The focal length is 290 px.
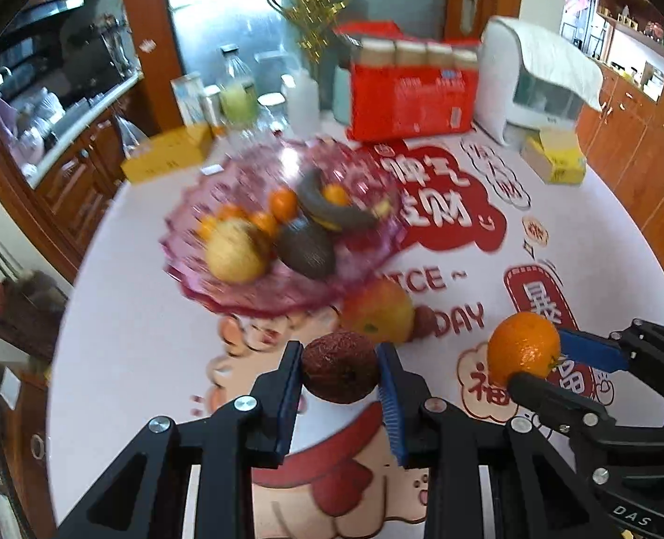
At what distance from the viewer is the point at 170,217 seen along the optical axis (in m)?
0.309

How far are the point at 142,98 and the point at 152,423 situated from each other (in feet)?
7.587

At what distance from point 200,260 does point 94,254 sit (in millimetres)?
274

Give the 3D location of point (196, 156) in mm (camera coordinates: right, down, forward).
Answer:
(-258, -216, 475)

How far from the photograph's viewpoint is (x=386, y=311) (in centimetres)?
24.3

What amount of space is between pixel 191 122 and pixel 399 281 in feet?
1.848

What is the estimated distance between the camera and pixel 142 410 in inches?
9.39

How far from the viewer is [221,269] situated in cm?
27.3

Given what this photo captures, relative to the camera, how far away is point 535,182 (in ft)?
1.478

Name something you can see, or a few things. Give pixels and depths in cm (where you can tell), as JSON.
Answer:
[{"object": "dark wrinkled fruit", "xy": [340, 366], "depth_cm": 10.4}, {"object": "apple", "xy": [377, 311], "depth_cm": 24.3}, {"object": "pink glass dish", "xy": [290, 297]}, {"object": "printed table", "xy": [140, 335], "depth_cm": 29.1}]

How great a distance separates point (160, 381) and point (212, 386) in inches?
2.63

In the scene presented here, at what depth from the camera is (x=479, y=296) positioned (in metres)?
0.312

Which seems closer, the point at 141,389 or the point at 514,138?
the point at 141,389

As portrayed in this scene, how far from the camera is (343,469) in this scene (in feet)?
0.698

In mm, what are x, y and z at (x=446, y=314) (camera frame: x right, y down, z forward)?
(127, 50, 300)

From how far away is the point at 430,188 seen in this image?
0.426 meters

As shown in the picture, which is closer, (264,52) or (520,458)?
(520,458)

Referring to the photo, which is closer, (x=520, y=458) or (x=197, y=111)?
(x=520, y=458)
